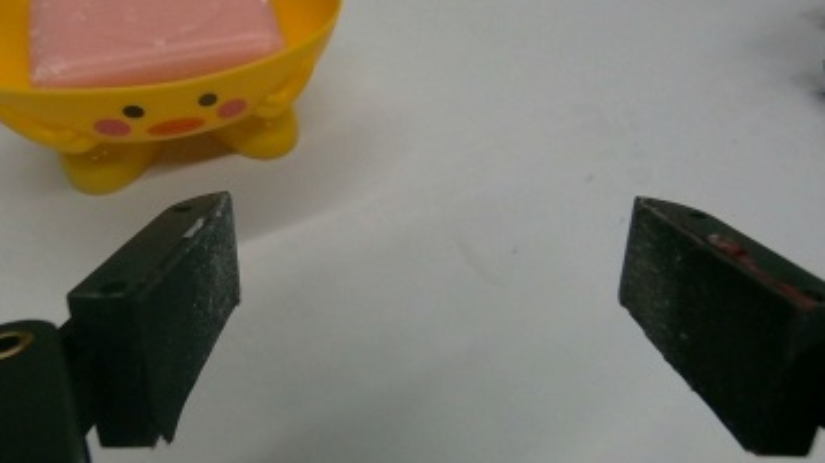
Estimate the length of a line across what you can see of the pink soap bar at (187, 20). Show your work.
True size: about 7.3 cm
Edges: (31, 39), (273, 10)
Size in the image = sqrt((273 - 31)^2 + (39 - 10)^2) = 244 px
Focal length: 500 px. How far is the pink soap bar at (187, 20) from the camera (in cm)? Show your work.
Depth = focal length * true size / size in the image = 500 * 7.3 / 244 = 15.0 cm
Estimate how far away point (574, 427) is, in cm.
15.5
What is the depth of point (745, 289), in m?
0.067
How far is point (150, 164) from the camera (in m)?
0.193
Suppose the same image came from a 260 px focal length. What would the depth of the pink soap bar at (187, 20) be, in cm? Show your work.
Depth = focal length * true size / size in the image = 260 * 7.3 / 244 = 7.8 cm
